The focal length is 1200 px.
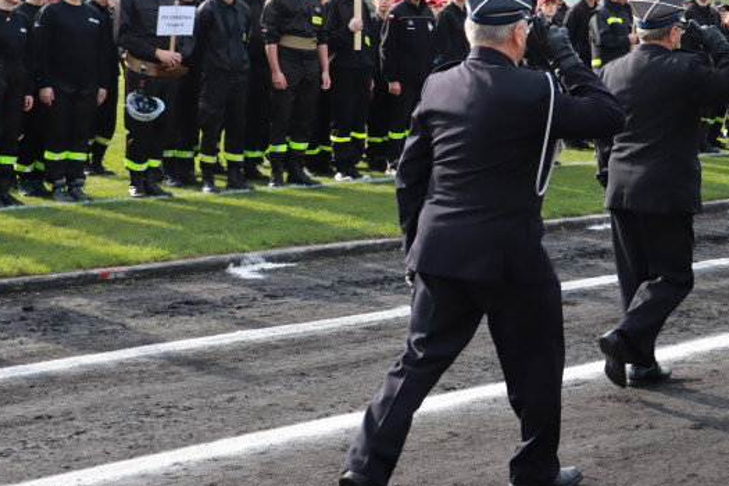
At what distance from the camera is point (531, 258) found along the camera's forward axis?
523 cm

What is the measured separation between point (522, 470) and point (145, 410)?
88.7 inches

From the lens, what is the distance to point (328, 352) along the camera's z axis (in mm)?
7845

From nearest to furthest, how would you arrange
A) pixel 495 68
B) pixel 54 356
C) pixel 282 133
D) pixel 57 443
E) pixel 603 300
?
pixel 495 68
pixel 57 443
pixel 54 356
pixel 603 300
pixel 282 133

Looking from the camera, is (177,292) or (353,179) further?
(353,179)

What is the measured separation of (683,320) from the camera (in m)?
8.76

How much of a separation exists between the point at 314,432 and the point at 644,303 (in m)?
2.11

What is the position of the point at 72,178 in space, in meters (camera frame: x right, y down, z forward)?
(-3.12, -0.70, 13.21)

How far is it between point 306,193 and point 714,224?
4618 mm

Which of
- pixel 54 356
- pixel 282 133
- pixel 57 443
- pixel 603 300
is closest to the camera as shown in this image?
pixel 57 443

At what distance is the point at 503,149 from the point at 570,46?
27.7 inches

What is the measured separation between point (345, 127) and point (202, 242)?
15.5 ft

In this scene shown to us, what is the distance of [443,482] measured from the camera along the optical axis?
18.6ft

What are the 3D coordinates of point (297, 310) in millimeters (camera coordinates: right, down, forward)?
(-483, 490, 8948)

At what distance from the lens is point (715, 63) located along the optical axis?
707cm

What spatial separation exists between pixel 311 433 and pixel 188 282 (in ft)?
12.3

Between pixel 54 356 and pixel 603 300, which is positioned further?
pixel 603 300

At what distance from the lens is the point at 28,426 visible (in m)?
6.43

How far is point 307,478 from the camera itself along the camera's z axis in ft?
18.8

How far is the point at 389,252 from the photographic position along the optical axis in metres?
11.1

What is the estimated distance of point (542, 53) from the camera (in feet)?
18.0

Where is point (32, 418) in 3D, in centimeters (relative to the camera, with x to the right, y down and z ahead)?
(-173, 91, 656)

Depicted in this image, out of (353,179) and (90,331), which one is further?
(353,179)
